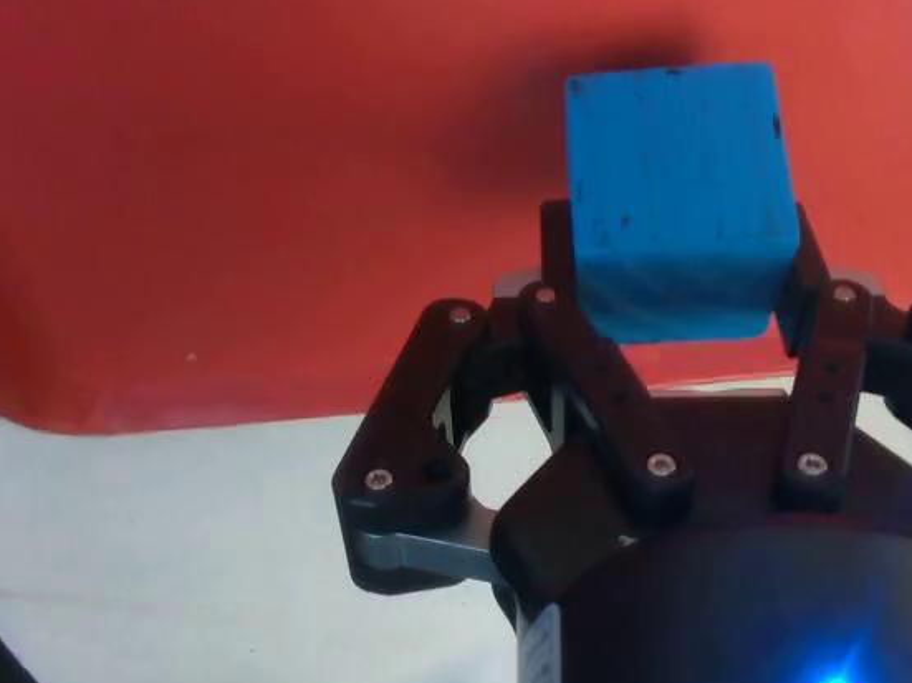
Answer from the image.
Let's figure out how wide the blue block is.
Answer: ~4.5 cm
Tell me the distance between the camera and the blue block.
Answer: ~20.9 cm
